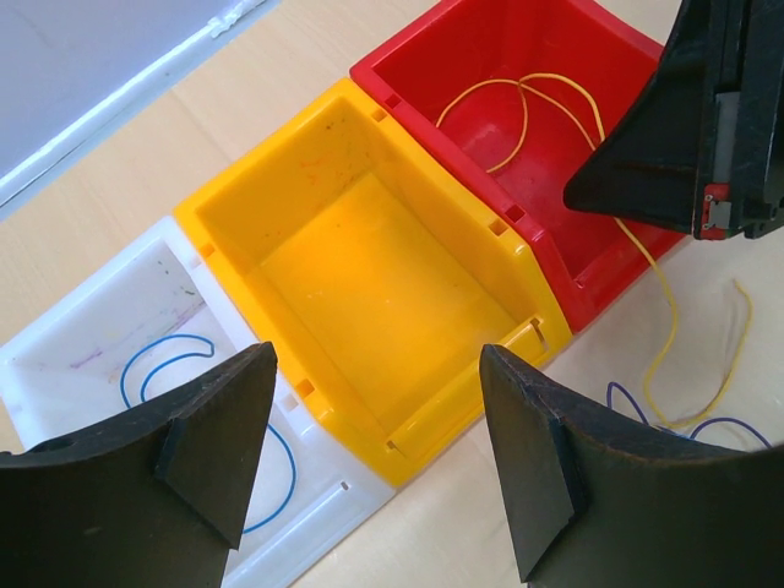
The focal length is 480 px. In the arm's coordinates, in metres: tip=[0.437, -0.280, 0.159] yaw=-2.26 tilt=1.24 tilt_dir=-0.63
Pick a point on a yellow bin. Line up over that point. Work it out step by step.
Yellow bin: at (358, 257)
Going straight down, the gripper lands at: (426, 407)
Gap right in the image ≈ -0.041 m
Gap up in the image ≈ 0.095 m
Image right, in the arm's axes = (cos(yaw), sin(yaw)) = (cos(-2.26), sin(-2.26)) = (-0.636, -0.772)
Image up, in the arm's axes = (-sin(yaw), cos(yaw)) = (0.772, -0.636)
Move = gap right * image right + gap up * image up = -0.041 * (-0.636, -0.772) + 0.095 * (0.772, -0.636) = (0.099, -0.029) m
Target = tip + move = (0.437, -0.280) + (0.099, -0.029) = (0.536, -0.309) m
Distance to move = sqrt(0.099^2 + (-0.029)^2) = 0.103 m
Lined up before the move (within 0.02 m)? 0.103 >= 0.02, so no
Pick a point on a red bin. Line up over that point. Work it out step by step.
Red bin: at (463, 43)
Going straight down, the gripper lands at: (426, 407)
Gap right in the image ≈ 0.036 m
Gap up in the image ≈ 0.212 m
Image right, in the arm's axes = (cos(yaw), sin(yaw)) = (cos(-2.26), sin(-2.26)) = (-0.636, -0.772)
Image up, in the arm's axes = (-sin(yaw), cos(yaw)) = (0.772, -0.636)
Move = gap right * image right + gap up * image up = 0.036 * (-0.636, -0.772) + 0.212 * (0.772, -0.636) = (0.141, -0.163) m
Target = tip + move = (0.437, -0.280) + (0.141, -0.163) = (0.578, -0.443) m
Distance to move = sqrt(0.141^2 + (-0.163)^2) = 0.216 m
Lined up before the move (within 0.02 m)? 0.216 >= 0.02, so no
